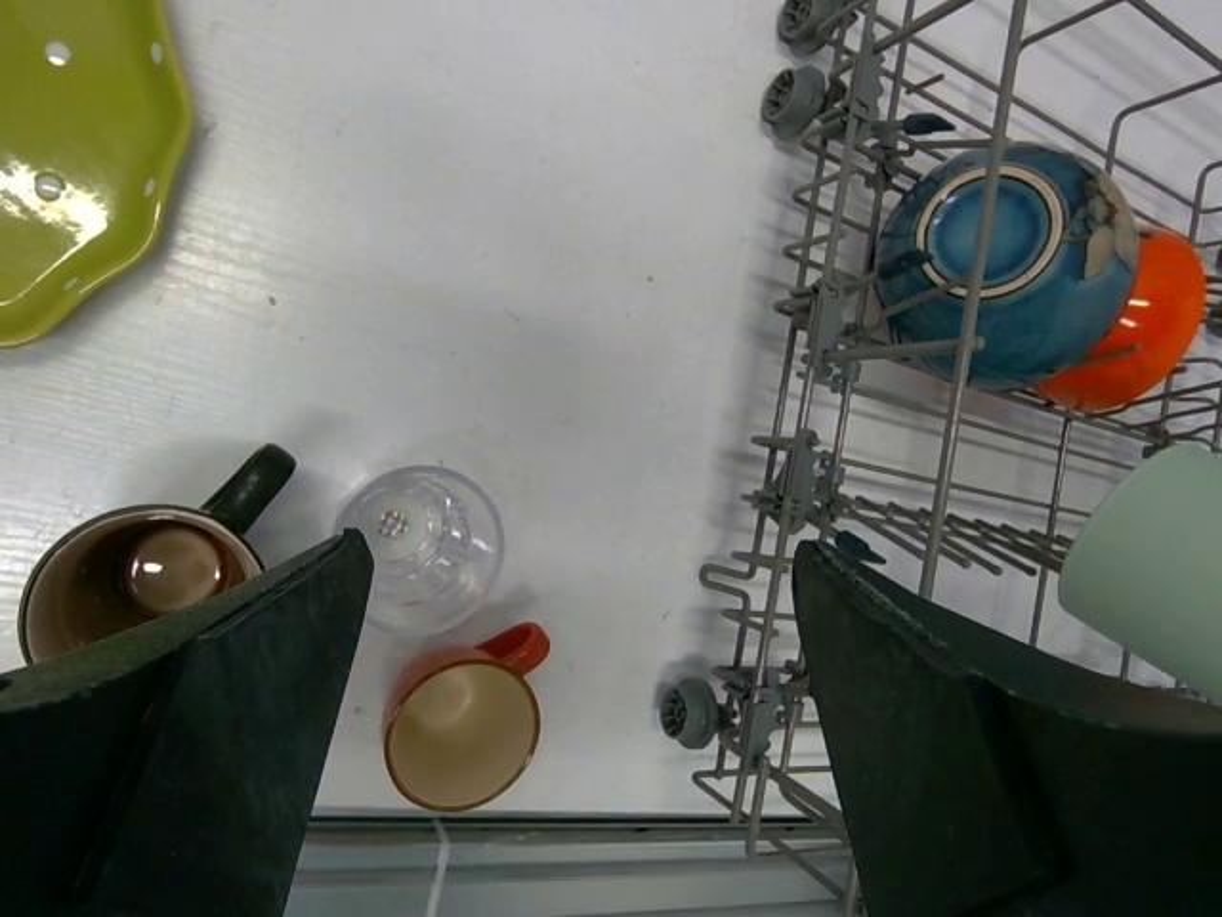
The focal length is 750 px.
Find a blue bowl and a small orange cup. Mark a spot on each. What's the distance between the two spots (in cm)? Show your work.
Blue bowl: at (1062, 247), depth: about 32.2 cm
Small orange cup: at (461, 736), depth: about 34.2 cm
Difference in the image plane: about 34.4 cm
Depth difference = 34.2 - 32.2 = 2.0 cm
Straight-line distance = sqrt(difference in the image plane^2 + depth difference^2) = sqrt(34.4^2 + 2.0^2) = 34.5 cm
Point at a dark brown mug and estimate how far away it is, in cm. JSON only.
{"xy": [138, 564], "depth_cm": 29.1}
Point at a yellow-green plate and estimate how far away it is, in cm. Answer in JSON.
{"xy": [96, 104], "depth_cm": 27.1}
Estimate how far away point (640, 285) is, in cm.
38.5
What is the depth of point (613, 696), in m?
0.397
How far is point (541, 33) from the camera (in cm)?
35.2
